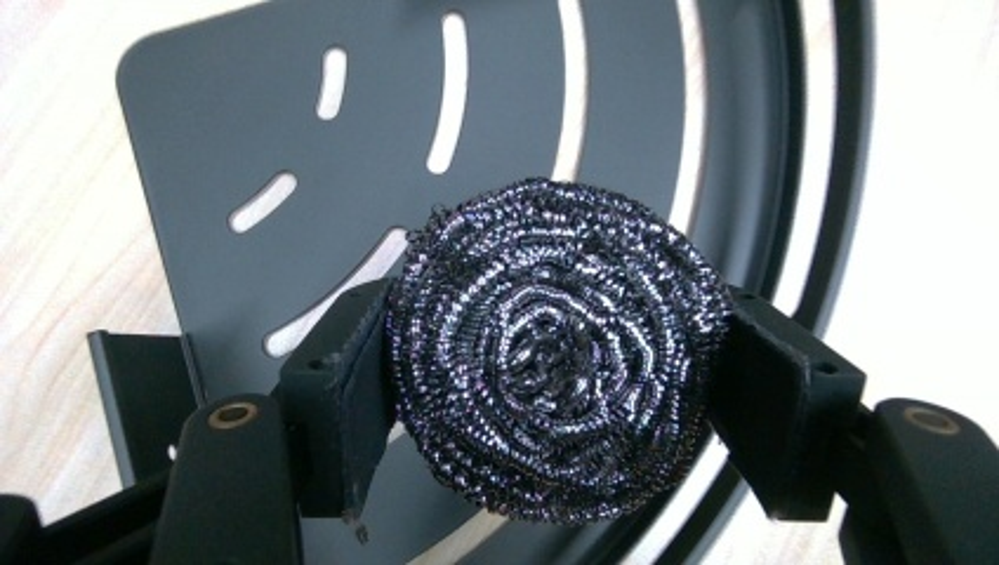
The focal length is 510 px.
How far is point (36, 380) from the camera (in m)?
0.156
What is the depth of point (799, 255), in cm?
16.6
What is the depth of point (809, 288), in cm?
16.3
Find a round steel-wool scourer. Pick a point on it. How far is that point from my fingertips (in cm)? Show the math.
Where the fingertips would meet: at (543, 316), depth ≈ 11.4 cm
Round steel-wool scourer: at (559, 304), depth ≈ 7.9 cm
Ahead = object depth − fingertip depth = 7.9 − 11.4 = -3.5 cm
Right of the fingertips ≈ 0.0 cm
Down from the fingertips ≈ -0.4 cm
Distance = √(ahead² + right² + down²) = √((-3.5)² + 0.0² + (-0.4)²) = 3.5 cm
